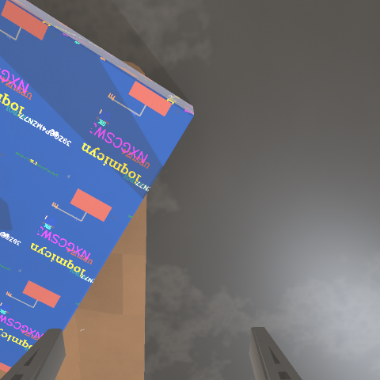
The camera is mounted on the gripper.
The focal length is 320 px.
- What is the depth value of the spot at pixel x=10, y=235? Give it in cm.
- 14.3 centimetres
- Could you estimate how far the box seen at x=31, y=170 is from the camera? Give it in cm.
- 13.4 centimetres
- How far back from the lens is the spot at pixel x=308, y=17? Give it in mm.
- 189 millimetres
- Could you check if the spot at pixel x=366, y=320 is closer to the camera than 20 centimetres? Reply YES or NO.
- NO
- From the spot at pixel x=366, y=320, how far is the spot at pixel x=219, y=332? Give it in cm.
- 11.6 centimetres
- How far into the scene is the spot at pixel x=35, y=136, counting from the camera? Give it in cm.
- 13.0 centimetres
